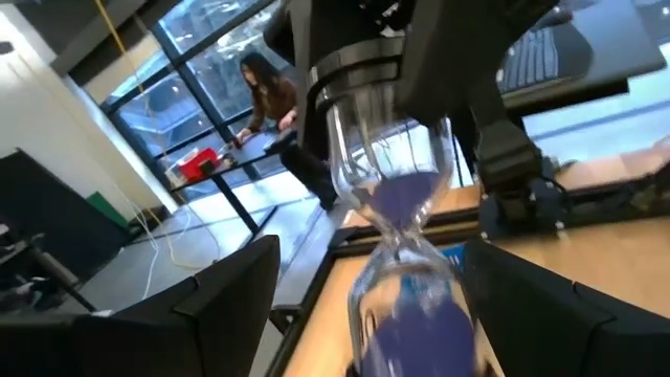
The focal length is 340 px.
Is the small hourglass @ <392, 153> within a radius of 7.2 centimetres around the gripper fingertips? yes
